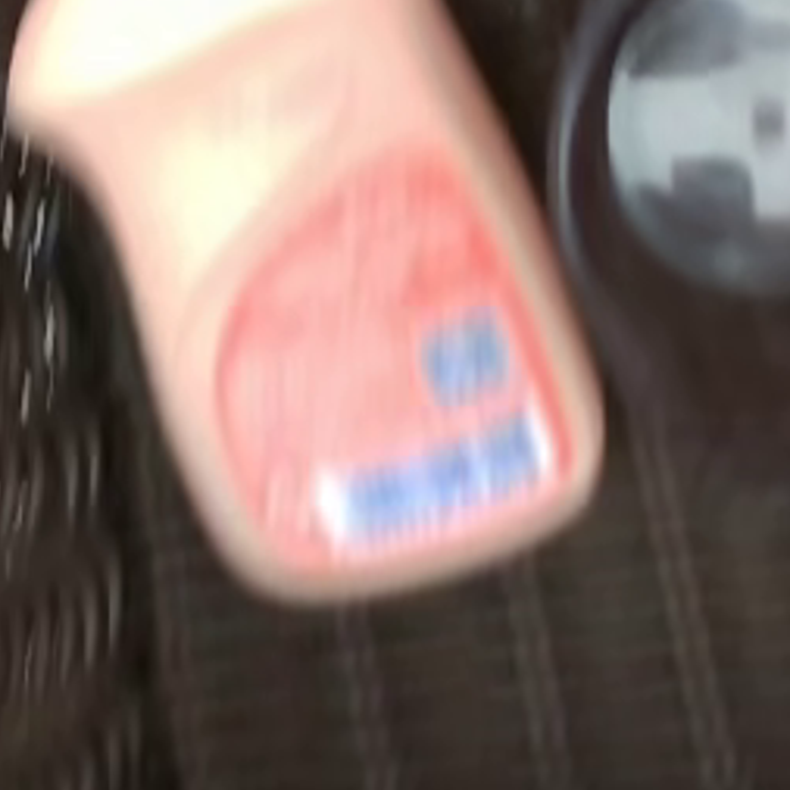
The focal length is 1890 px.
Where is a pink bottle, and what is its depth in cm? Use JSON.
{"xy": [241, 67], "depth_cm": 20.4}
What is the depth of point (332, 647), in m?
0.27
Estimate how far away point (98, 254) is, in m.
0.27
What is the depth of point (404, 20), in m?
0.21
